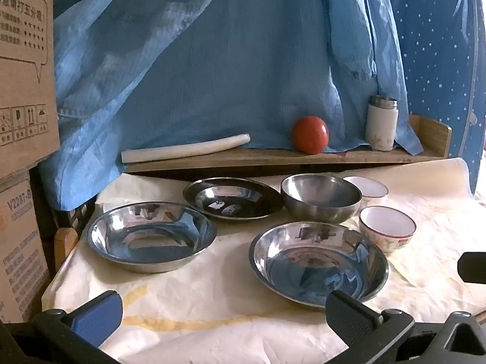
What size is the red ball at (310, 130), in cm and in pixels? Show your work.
Real span ~ 7.0 cm
Opposite edges: (310, 115), (310, 154)
Span in pixels = 154 - 115 = 39 px
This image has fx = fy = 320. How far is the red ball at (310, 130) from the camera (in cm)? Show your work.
Depth = focal length * real span / span in pixels = 320 * 7.0 / 39 = 57.4 cm
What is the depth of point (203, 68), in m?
0.503
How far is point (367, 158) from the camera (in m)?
0.558
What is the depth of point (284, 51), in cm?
50.3
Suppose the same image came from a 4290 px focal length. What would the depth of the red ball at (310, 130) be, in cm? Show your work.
Depth = focal length * real span / span in pixels = 4290 * 7.0 / 39 = 770.0 cm
